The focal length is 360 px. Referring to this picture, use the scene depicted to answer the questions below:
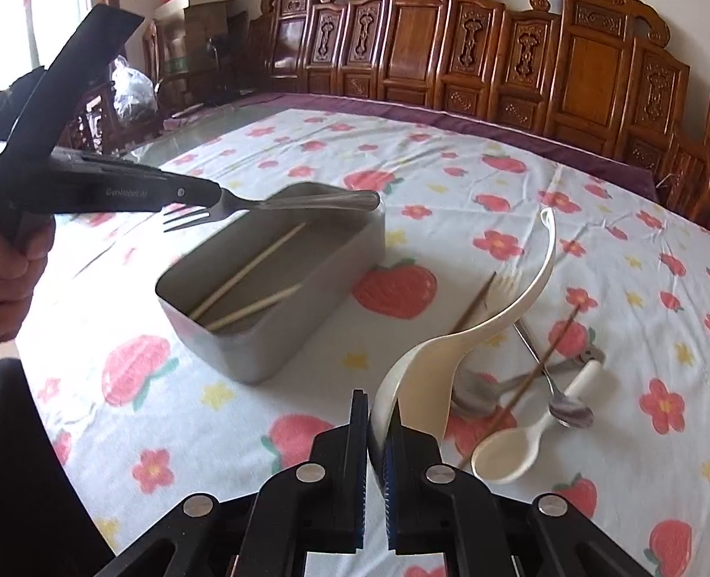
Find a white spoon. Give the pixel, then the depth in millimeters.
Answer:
(515, 445), 201 millimeters

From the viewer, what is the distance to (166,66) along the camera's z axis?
1523 mm

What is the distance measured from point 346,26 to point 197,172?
126.0 centimetres

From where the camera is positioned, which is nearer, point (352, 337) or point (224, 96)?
point (352, 337)

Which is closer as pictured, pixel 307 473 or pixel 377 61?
pixel 307 473

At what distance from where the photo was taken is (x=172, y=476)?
0.198 m

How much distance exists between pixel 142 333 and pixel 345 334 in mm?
195

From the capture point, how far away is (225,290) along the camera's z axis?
33.3cm

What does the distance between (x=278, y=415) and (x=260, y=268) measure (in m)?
0.168

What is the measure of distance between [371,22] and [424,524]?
1699 millimetres

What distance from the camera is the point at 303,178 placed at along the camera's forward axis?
518 mm

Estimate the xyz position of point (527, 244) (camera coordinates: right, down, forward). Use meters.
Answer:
(0.195, -0.053, 0.376)

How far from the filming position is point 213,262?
322mm

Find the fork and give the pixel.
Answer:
(295, 204)

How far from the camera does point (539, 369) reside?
0.819 ft

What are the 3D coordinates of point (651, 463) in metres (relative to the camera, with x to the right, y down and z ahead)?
(0.219, 0.126, 0.175)

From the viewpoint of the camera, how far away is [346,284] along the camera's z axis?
31.3cm

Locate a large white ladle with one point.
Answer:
(499, 312)

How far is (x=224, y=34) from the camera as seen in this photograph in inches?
57.53

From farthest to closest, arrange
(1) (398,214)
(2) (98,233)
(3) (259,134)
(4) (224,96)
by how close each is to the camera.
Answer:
(4) (224,96)
(3) (259,134)
(2) (98,233)
(1) (398,214)

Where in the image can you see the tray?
(311,300)
